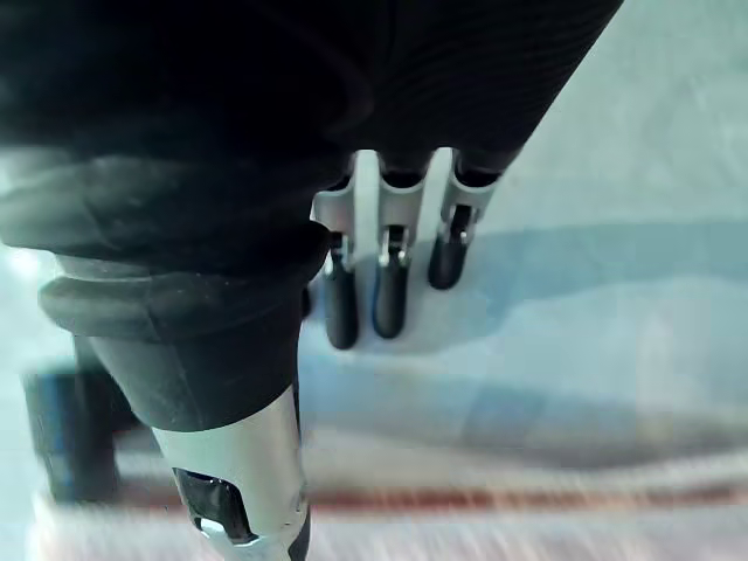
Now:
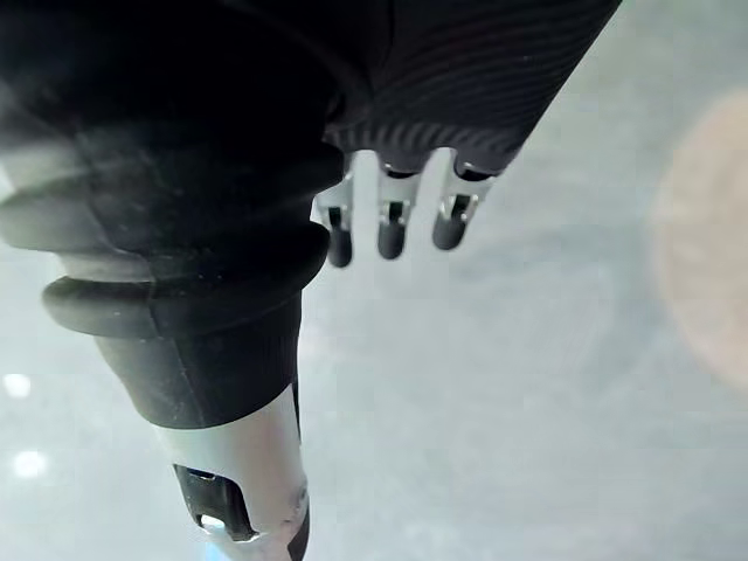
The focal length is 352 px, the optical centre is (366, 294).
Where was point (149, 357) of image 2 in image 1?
on the gripper
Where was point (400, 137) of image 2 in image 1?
on the gripper
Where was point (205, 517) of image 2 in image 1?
on the gripper
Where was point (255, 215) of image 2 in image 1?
on the gripper
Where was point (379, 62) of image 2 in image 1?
on the gripper
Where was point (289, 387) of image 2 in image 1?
on the gripper
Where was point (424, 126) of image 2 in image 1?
on the gripper
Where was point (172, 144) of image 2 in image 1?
on the gripper
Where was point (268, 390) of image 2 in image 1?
on the gripper
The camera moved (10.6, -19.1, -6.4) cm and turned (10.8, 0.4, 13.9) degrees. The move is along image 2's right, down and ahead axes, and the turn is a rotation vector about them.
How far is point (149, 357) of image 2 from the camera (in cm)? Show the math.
In image 1: it moves with the camera, so can't triangulate
Estimated depth ≈ 5.8 cm
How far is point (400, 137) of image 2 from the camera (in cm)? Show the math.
In image 1: it moves with the camera, so can't triangulate
Estimated depth ≈ 8.4 cm
